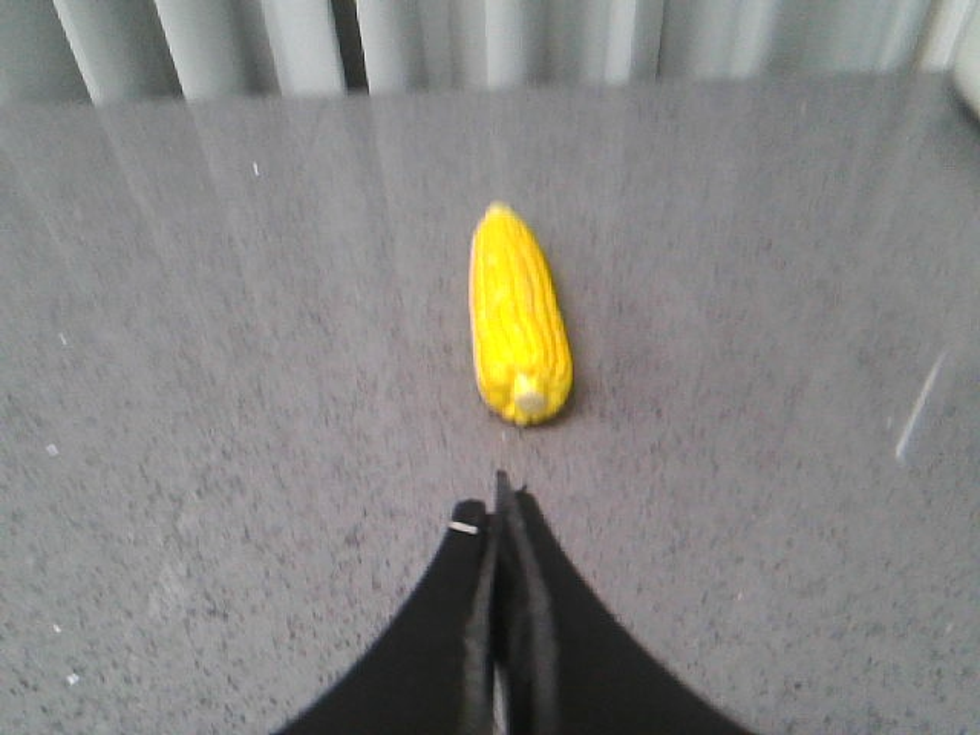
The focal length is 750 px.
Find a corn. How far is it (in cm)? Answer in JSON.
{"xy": [522, 356], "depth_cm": 36.9}
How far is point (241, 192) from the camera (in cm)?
57.4
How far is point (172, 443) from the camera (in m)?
0.392
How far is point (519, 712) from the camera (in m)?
0.076
